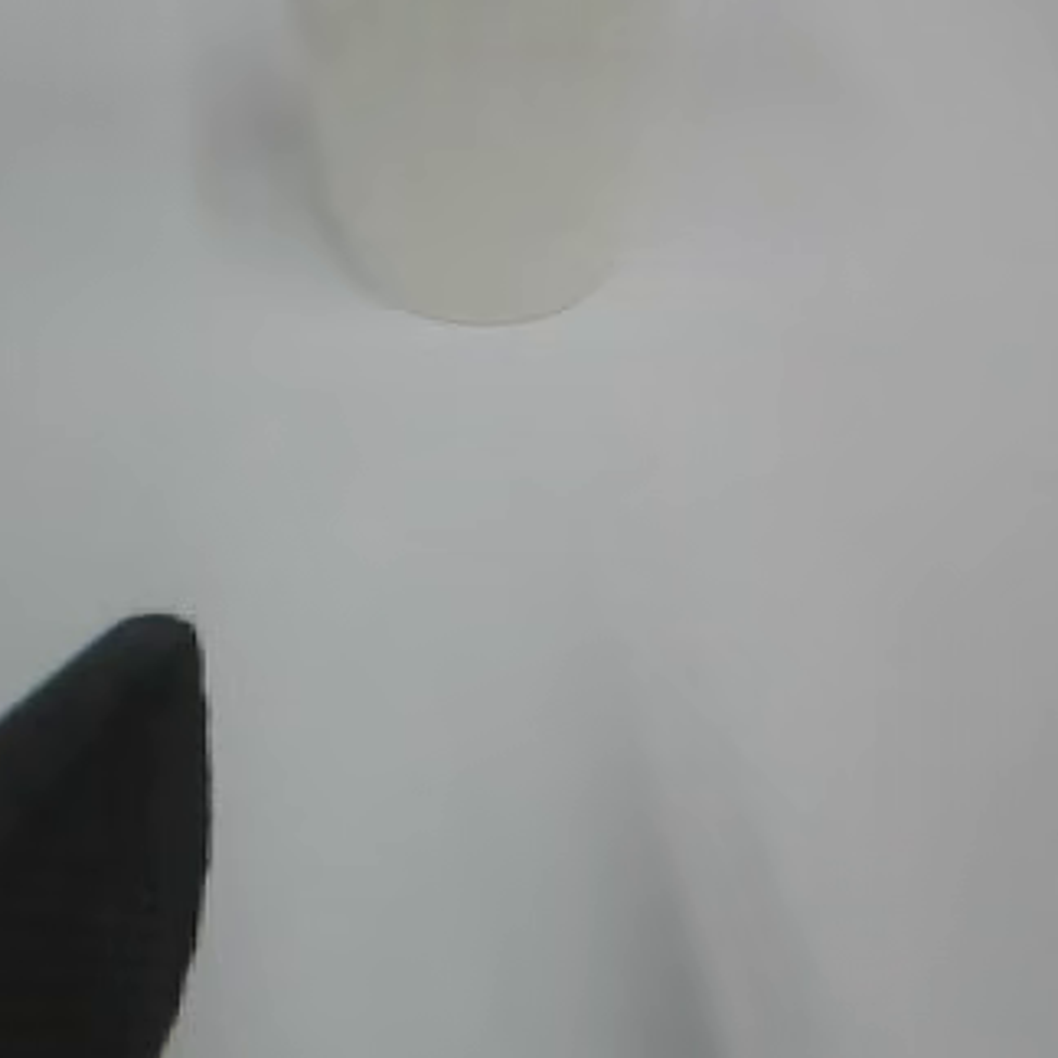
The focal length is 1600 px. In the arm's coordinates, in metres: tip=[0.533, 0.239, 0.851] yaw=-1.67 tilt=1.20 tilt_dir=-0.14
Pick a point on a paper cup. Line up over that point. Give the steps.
Paper cup: pixel (488, 8)
Spot straight below the gripper: below the image
Offset right in the image: about -0.020 m
Offset up in the image: about 0.129 m
Image right, in the arm's axes = (cos(yaw), sin(yaw)) = (cos(-1.67), sin(-1.67)) = (-0.099, -0.995)
Image up, in the arm's axes = (-sin(yaw), cos(yaw)) = (0.995, -0.099)
Move = offset right * image right + offset up * image up = -0.020 * (-0.099, -0.995) + 0.129 * (0.995, -0.099) = (0.130, 0.007) m
New position = tip + move = (0.533, 0.239) + (0.130, 0.007) = (0.663, 0.246) m
Distance to move = sqrt(0.130^2 + 0.007^2) = 0.130 m
Lined up already (within 0.02 m)? 0.130 >= 0.02, so no
